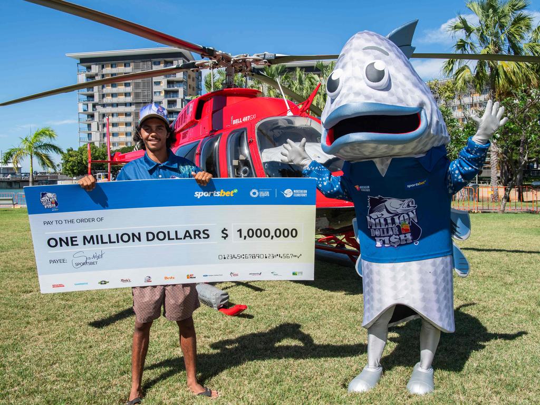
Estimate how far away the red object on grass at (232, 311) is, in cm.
475.8
